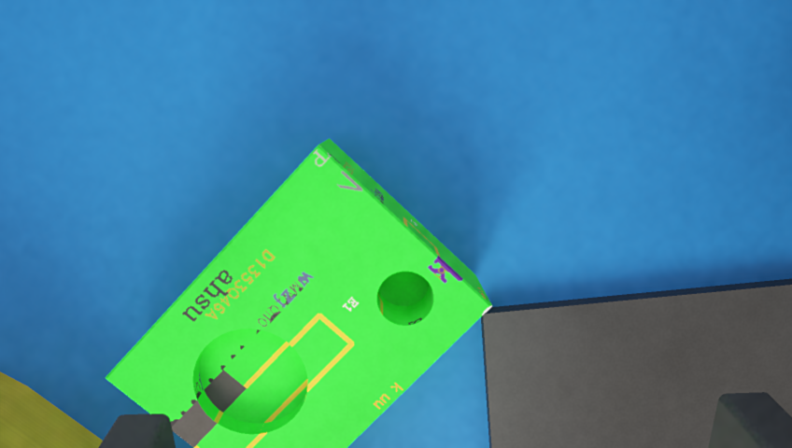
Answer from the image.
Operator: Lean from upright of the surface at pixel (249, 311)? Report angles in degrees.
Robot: 90°
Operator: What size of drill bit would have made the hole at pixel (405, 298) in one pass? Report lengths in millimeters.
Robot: 13mm
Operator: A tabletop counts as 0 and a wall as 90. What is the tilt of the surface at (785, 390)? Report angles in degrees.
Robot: 0°
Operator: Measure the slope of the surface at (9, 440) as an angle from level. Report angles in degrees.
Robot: 90°
